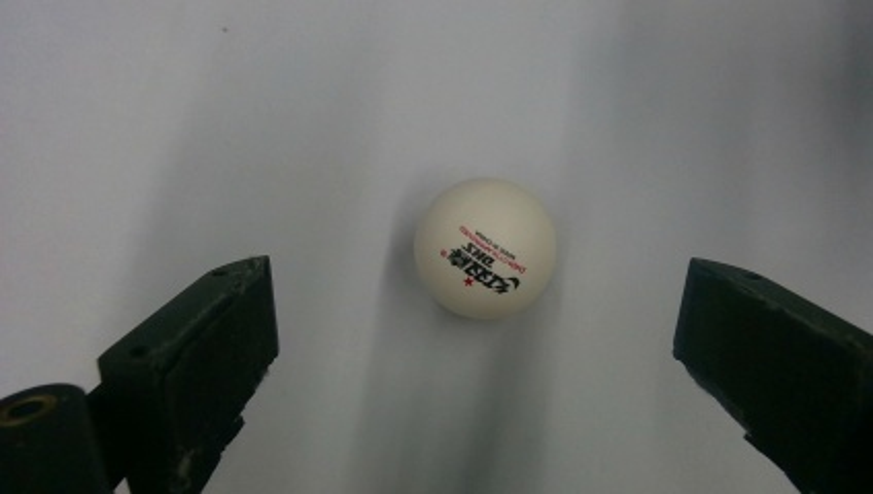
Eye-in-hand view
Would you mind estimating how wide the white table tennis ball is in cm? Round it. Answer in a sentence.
Width-wise, the white table tennis ball comes in at 4 centimetres.
